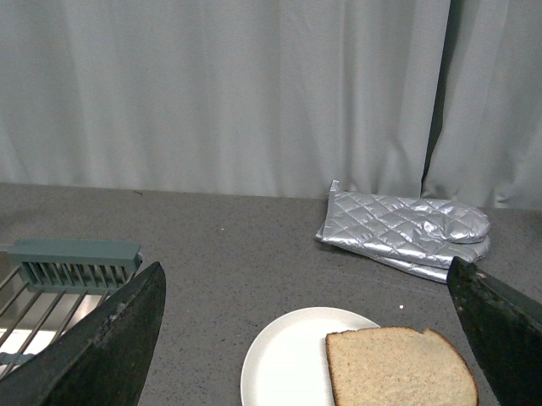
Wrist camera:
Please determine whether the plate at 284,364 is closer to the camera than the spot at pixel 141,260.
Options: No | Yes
Yes

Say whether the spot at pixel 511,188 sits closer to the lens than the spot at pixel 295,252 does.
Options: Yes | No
No

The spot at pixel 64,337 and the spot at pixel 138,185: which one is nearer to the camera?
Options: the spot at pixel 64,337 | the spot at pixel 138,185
the spot at pixel 64,337

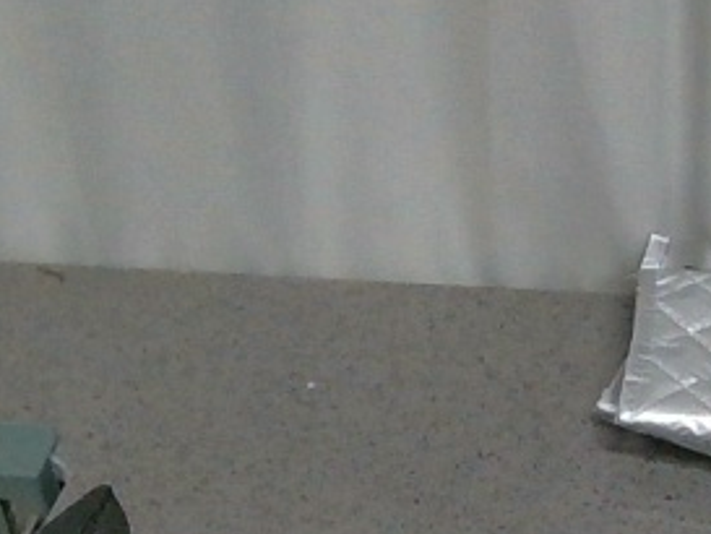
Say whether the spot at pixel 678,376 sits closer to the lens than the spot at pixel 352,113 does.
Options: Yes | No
Yes

